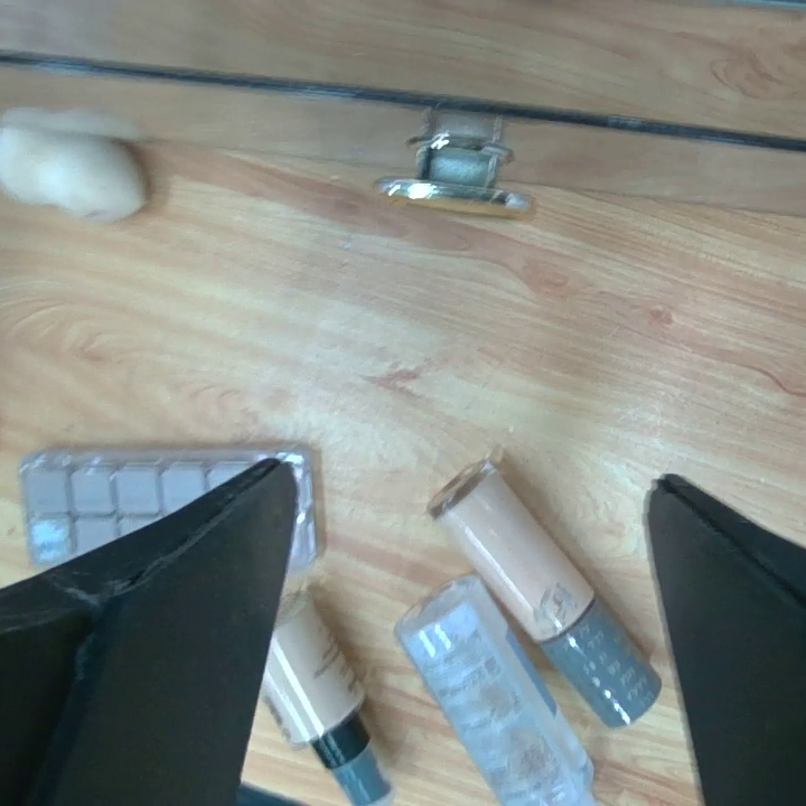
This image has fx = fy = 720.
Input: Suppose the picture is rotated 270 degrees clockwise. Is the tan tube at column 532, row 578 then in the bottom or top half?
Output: top
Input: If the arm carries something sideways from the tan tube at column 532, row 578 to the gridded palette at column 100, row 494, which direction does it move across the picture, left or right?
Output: left
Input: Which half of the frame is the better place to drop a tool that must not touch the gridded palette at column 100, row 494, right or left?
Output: right
